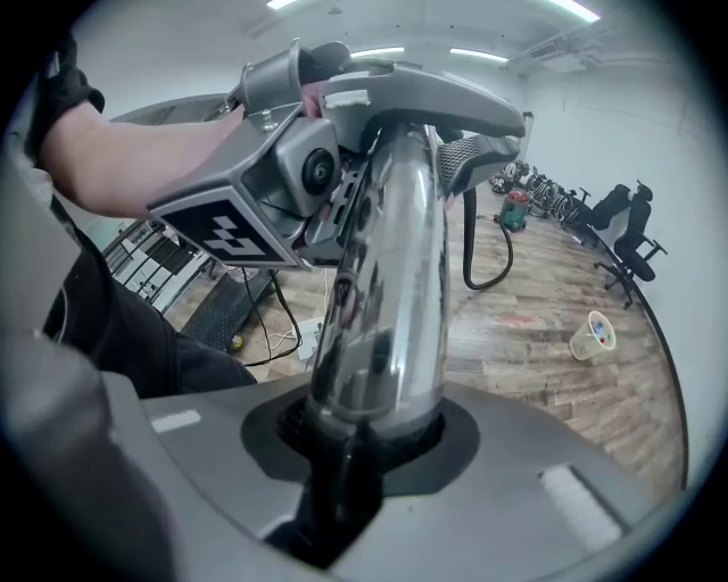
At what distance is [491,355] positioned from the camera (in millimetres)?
800

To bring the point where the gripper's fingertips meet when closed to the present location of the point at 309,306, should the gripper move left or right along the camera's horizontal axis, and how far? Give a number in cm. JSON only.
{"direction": "left", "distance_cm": 35.9}

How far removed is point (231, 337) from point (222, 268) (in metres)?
1.086

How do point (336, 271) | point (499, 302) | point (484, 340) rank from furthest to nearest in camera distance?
point (336, 271), point (499, 302), point (484, 340)

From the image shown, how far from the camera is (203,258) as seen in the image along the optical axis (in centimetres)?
140.7

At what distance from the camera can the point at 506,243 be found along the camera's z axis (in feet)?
4.686

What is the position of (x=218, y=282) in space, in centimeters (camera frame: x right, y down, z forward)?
(-118.7, -3.4, 119.1)

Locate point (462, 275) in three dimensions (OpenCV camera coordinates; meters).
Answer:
(0.763, -0.084, 1.217)

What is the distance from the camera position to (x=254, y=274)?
1191mm

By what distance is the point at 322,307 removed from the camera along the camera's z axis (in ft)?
3.777

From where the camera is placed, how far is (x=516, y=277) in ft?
3.707

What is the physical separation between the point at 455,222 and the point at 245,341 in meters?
2.279

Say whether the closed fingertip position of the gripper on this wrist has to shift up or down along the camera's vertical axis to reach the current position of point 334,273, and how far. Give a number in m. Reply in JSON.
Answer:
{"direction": "up", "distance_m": 0.158}

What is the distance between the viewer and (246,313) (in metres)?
0.968

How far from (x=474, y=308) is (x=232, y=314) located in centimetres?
157.9

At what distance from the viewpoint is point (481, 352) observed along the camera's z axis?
32.34 inches

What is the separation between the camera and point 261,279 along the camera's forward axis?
1156mm

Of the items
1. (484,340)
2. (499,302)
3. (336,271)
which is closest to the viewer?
(484,340)

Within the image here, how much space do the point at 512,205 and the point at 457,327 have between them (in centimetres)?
163.7

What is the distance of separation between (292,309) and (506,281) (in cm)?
162.8

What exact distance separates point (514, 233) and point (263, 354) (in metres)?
2.617

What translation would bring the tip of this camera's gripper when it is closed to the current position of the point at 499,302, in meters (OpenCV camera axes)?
(0.955, 0.061, 0.904)

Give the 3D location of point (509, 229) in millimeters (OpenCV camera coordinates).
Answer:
(1695, -667, 1597)

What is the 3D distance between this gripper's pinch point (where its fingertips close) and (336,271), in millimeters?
1298

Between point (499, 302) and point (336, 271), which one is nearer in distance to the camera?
point (499, 302)

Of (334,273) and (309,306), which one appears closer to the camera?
(309,306)
